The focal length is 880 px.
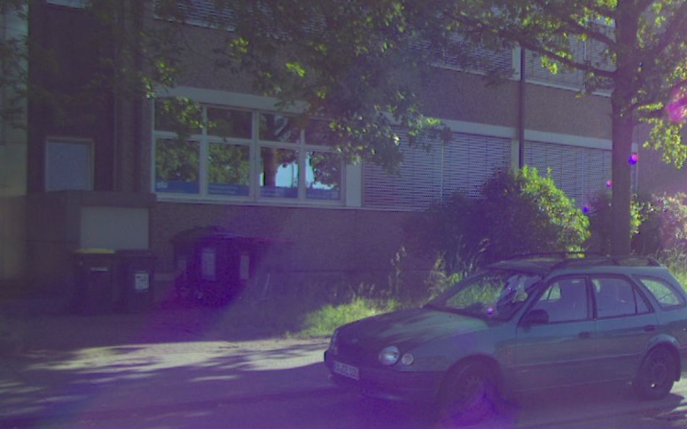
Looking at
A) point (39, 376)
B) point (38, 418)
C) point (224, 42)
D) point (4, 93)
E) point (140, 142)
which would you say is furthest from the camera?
point (140, 142)

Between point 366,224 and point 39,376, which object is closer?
point 39,376

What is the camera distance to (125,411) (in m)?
8.10

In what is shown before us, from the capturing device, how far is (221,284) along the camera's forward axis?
17.2 metres

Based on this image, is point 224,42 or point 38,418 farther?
point 224,42

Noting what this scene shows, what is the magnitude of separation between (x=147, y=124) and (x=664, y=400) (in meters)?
14.1

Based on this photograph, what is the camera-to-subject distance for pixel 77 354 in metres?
10.6

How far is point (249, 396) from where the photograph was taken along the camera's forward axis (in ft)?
28.3

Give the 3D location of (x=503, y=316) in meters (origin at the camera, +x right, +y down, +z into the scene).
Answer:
(1.47, 0.90, 7.94)

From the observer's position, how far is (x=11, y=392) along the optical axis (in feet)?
28.1

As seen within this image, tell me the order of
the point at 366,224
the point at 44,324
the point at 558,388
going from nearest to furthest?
the point at 558,388, the point at 44,324, the point at 366,224

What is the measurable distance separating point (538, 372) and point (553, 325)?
449 mm

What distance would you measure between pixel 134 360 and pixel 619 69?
34.0ft

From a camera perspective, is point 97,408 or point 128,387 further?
point 128,387

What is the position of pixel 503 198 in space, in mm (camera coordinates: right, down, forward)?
(3282, -308, 17793)

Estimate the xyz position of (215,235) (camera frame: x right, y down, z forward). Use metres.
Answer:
(-2.30, 0.39, 17.43)

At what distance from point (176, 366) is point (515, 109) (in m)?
17.0

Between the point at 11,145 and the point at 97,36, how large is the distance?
6.14 m

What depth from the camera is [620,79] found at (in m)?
15.5

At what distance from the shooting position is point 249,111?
21.8 m

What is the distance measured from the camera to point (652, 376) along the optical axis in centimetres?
872

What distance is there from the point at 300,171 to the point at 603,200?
7533mm

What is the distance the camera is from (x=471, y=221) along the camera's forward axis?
18266 mm
